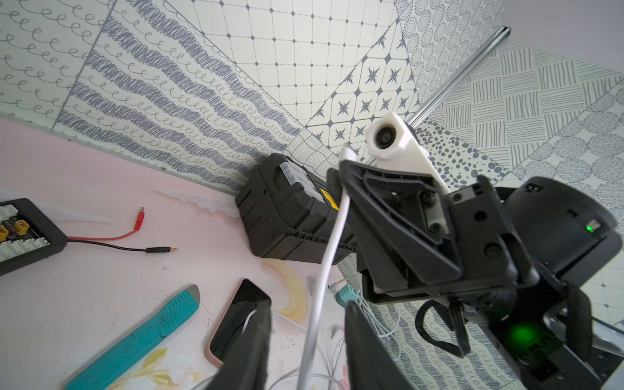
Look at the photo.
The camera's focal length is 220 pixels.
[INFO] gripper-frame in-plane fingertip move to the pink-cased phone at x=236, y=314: 0.117 metres to the left / 0.244 metres down
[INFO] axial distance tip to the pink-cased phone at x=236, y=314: 0.172 metres
